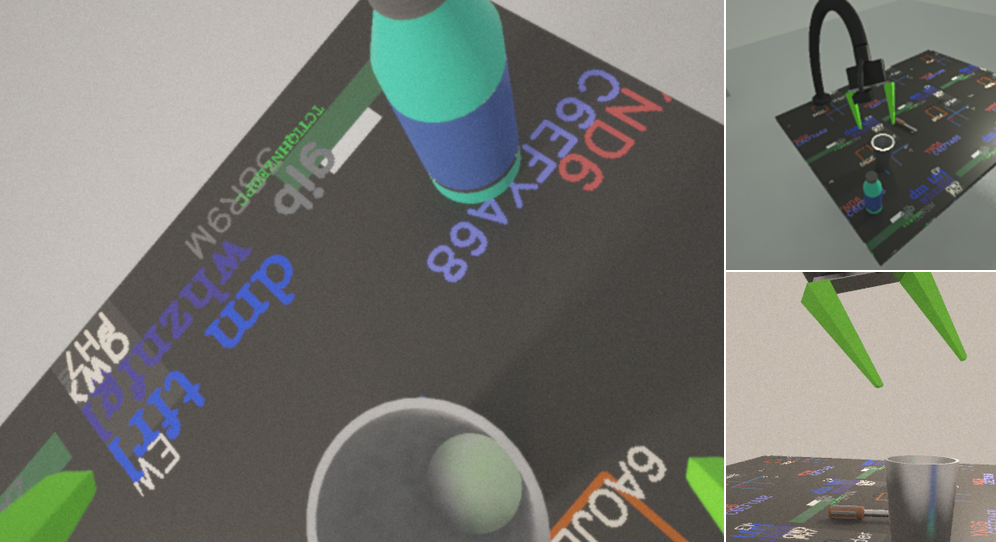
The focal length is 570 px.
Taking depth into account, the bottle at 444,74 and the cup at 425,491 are 0.183 m apart.
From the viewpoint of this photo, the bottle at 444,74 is 0.190 m away.
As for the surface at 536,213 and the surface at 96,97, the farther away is the surface at 96,97.
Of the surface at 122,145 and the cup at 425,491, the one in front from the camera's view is the cup at 425,491.
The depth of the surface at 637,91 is 0.282 m.
